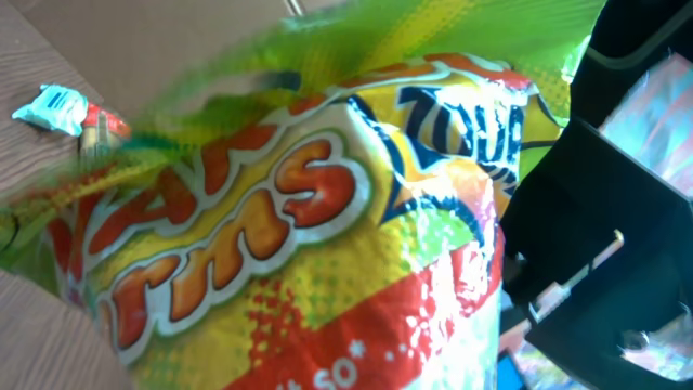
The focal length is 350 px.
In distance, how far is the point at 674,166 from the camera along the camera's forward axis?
1077 millimetres

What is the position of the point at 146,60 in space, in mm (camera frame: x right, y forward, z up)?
(-411, 715, 278)

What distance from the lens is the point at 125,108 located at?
748 mm

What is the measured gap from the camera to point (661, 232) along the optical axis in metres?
0.101

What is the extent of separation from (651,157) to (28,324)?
4.781 feet

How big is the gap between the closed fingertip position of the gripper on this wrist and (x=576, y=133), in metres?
0.099

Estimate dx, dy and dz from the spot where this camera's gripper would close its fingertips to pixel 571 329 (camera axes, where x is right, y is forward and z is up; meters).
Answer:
(0.069, 0.011, -0.007)

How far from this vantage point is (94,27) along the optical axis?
2.202ft

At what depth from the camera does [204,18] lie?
0.703 m

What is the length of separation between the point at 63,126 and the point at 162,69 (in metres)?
0.253

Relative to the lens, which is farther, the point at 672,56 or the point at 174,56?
the point at 174,56

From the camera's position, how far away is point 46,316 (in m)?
0.387

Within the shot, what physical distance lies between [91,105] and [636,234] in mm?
795

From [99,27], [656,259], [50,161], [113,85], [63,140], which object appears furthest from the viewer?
[113,85]

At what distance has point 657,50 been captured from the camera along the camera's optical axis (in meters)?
0.111

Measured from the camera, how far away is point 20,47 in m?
0.592

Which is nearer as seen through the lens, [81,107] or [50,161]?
[50,161]

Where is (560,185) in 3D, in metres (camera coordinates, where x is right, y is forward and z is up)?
(0.076, 0.124, 0.004)

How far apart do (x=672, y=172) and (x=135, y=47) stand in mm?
1508

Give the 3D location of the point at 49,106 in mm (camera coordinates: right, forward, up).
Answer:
(-450, 525, 134)

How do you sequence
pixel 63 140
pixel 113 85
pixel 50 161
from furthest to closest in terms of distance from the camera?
pixel 113 85, pixel 63 140, pixel 50 161

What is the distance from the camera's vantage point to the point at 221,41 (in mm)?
728

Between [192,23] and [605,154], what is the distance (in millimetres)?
784

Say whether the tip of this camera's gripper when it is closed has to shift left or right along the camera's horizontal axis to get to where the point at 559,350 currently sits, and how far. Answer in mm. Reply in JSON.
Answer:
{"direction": "right", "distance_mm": 65}

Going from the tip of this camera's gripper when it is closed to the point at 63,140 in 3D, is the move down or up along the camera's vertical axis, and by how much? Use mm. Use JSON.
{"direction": "up", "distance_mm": 123}

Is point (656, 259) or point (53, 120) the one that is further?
point (53, 120)
